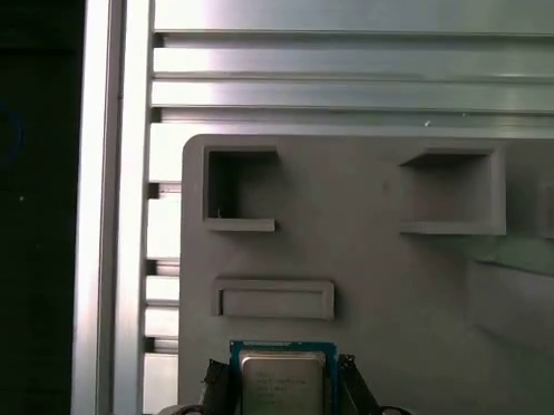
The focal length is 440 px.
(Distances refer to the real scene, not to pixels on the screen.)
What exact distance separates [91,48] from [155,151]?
0.215 ft

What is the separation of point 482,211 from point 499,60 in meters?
0.091

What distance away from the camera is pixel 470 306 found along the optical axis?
0.714 feet

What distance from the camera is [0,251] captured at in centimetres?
106.5

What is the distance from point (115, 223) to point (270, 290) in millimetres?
90

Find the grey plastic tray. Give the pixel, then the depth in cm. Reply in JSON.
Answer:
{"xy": [369, 256], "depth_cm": 22.0}

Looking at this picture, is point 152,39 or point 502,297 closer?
point 502,297

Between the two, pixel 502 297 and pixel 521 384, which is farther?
pixel 521 384

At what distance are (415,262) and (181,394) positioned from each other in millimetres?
134

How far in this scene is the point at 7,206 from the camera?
107.0 centimetres

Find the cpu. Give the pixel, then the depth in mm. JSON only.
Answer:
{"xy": [282, 398], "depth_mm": 147}

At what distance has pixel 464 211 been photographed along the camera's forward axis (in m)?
0.208

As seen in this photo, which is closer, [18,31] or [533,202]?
[533,202]

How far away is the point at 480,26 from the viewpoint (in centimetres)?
23.0

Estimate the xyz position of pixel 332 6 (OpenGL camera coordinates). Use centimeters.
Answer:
(2.9, 10.5, -23.0)

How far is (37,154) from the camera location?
42.35 inches

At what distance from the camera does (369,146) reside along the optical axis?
0.726ft

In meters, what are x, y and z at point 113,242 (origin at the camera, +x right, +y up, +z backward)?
(-0.087, -0.019, -0.229)

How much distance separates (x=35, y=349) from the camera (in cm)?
105.8
